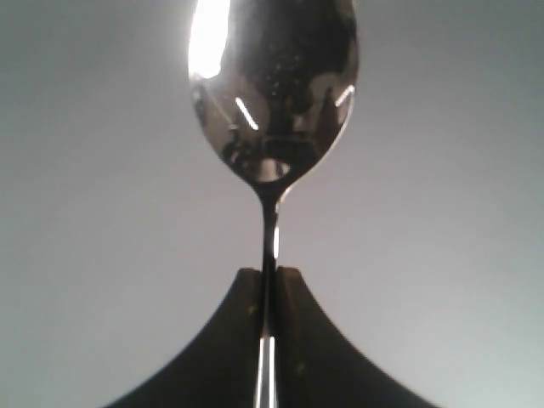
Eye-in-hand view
Is the spoon at pixel column 272, row 94 nearer to the point the photo was taken from than the point at column 341, row 268? -> Yes
Is the point at column 73, row 171 nearer to the point the photo was taken from than the point at column 219, row 345? -> No
Is the point at column 476, row 298 nearer to the point the photo was taken from than the point at column 236, row 59? -> No
